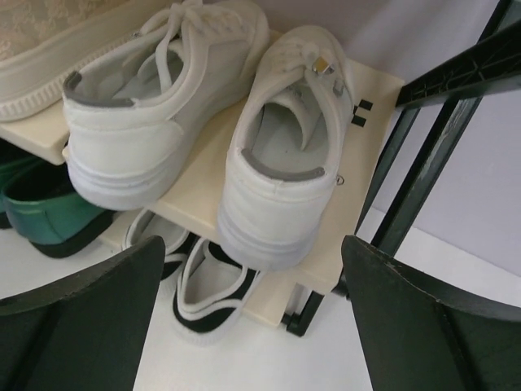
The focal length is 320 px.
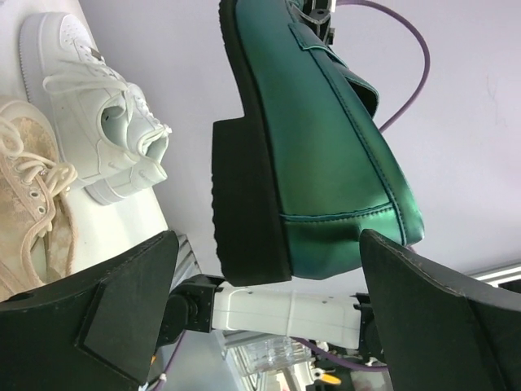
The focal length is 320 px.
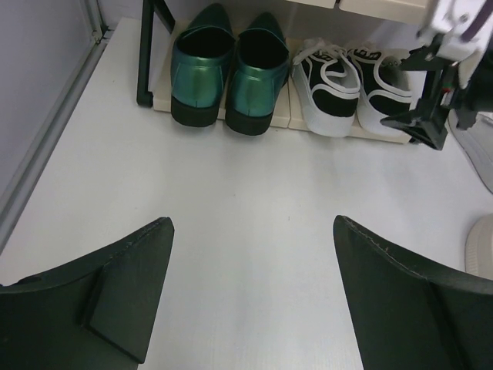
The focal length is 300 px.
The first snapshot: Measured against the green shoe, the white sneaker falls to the right in the image.
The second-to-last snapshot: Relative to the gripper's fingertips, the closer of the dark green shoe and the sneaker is the dark green shoe.
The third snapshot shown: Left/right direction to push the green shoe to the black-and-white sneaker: right.
